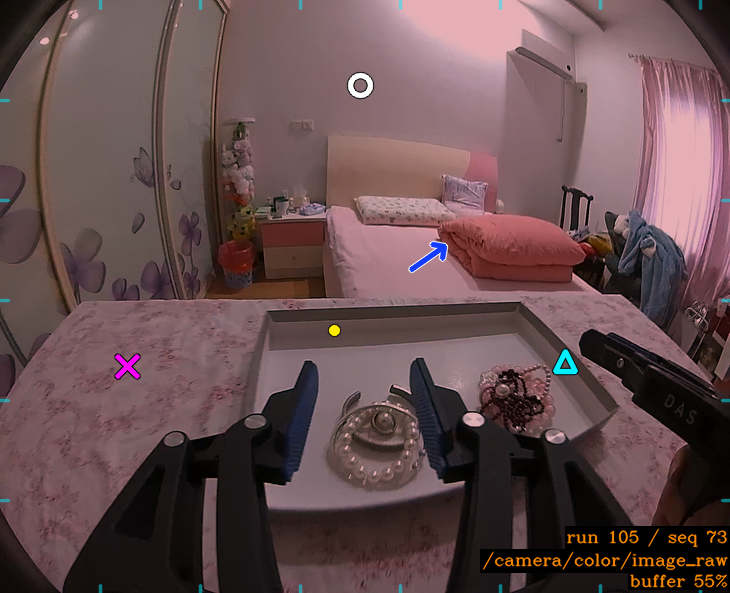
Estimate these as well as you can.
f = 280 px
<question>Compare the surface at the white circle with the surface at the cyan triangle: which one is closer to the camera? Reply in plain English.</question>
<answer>Checking the surface at the white circle against the surface at the cyan triangle, the one with less depth is the surface at the cyan triangle.</answer>
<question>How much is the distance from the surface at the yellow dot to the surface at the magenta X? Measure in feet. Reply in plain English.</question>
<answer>From the surface at the yellow dot to the surface at the magenta X it is 0.8 feet.</answer>
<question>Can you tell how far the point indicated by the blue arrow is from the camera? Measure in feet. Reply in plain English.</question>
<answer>From where the picture was taken, the point indicated by the blue arrow is about 5.1 feet away.</answer>
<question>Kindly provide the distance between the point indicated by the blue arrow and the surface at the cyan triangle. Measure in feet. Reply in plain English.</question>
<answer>The Euclidean distance from the point indicated by the blue arrow to the surface at the cyan triangle measures 4.4 feet.</answer>
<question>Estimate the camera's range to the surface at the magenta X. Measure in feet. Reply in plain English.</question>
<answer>The range from the camera to the surface at the magenta X is 0.7 feet.</answer>
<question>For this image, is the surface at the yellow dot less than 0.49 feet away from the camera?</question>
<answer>No.</answer>
